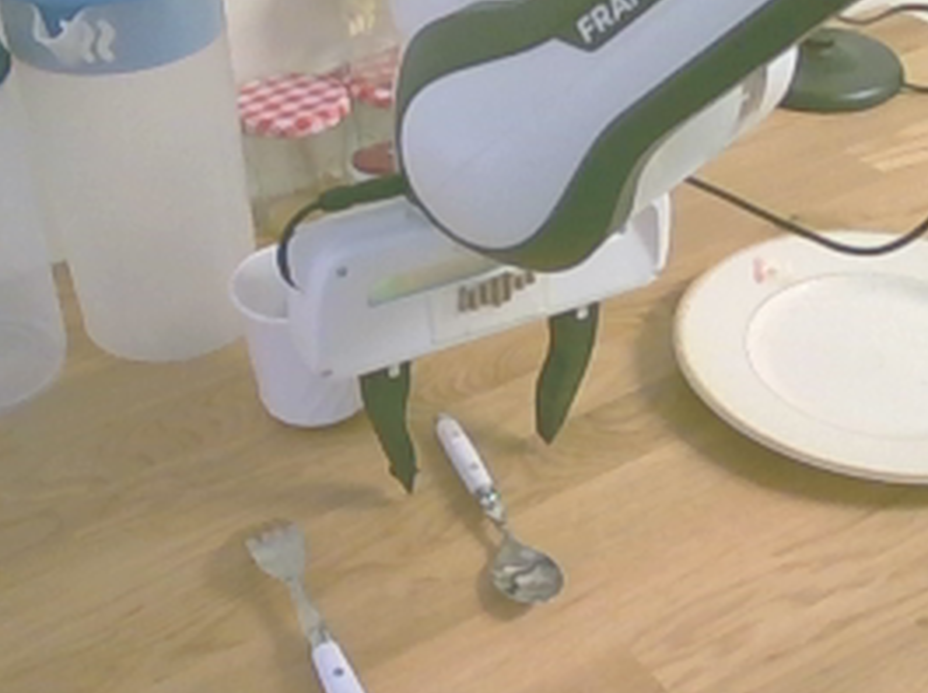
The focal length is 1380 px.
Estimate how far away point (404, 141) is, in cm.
49.1
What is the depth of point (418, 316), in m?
0.660
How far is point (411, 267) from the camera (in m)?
0.644
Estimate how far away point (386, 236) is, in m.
0.626
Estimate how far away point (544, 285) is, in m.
0.689
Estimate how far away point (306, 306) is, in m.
0.635
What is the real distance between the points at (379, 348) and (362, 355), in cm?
0.9
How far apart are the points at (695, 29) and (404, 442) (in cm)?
35.0
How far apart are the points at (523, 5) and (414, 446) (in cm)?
32.0
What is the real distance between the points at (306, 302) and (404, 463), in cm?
12.6
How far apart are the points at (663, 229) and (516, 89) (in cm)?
25.9
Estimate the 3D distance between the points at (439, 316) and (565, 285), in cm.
7.1
